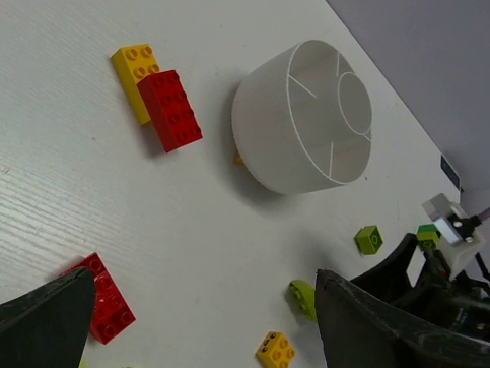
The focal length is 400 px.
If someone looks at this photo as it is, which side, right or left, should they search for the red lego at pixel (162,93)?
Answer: Left.
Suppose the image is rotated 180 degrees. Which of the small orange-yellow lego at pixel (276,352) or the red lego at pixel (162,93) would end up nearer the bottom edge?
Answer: The red lego.
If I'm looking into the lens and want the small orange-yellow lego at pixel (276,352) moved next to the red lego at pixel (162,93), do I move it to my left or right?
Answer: Right.
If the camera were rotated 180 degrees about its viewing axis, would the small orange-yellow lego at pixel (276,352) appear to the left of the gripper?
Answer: Yes.
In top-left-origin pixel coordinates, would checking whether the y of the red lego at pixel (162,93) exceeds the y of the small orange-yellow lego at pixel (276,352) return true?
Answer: No.
